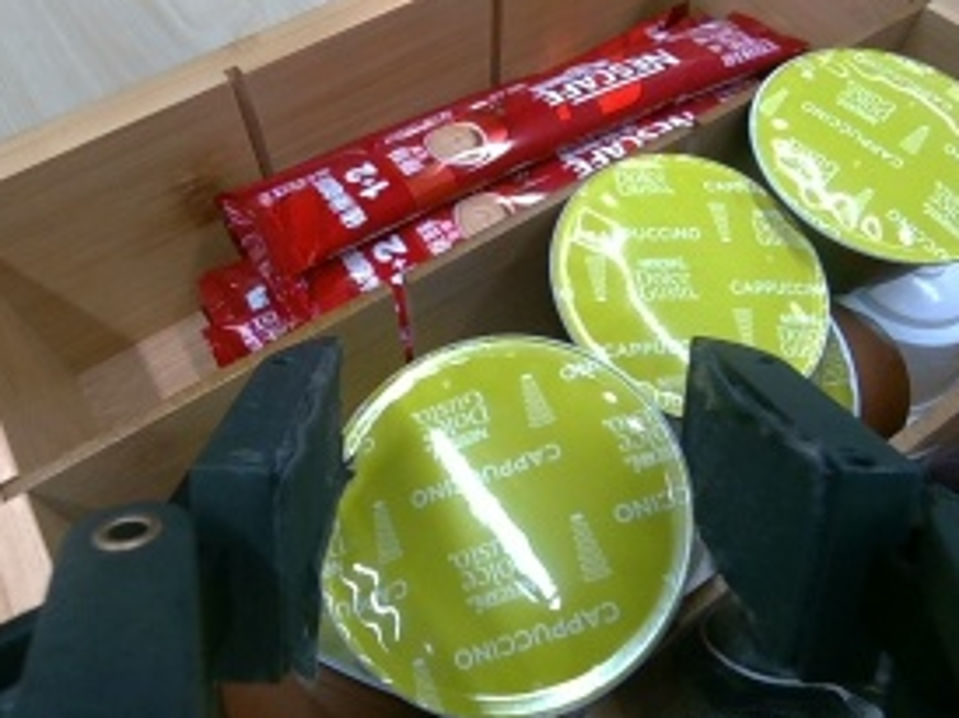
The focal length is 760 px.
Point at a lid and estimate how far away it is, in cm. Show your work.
Pixel: (505, 562)
Endpoints: (342, 503), (687, 560)
Size in pixels = √((687 − 342)² + (560 − 503)²) = 350 px
Actual size ≈ 3.9 cm
Depth = focal length × actual size ÷ size in pixels = 760 × 3.9 ÷ 350 = 8.5 cm
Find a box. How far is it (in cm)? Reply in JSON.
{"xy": [43, 246], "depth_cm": 17.0}
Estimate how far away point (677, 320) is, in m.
0.134
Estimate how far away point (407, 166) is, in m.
0.171
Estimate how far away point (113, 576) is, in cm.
5.9
